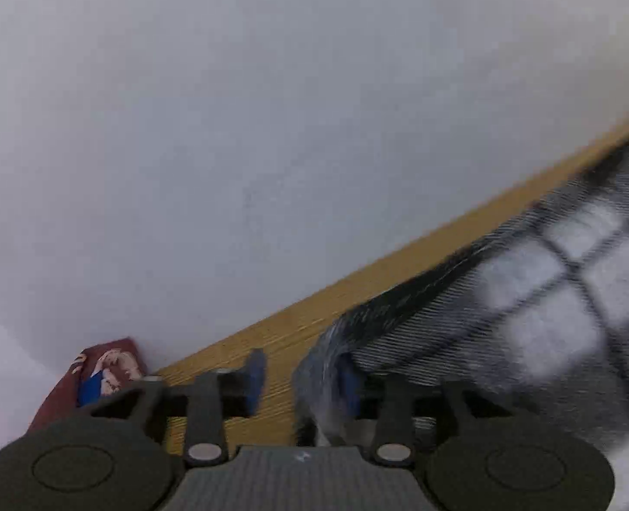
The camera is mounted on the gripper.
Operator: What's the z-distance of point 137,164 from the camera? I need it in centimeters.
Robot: 32.4
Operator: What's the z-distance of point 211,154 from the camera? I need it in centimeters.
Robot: 32.9
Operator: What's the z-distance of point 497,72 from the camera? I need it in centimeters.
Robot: 28.0
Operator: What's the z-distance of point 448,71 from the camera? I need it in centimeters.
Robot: 28.7
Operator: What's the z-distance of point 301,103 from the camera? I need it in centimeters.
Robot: 30.8
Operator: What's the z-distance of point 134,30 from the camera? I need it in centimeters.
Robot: 23.4
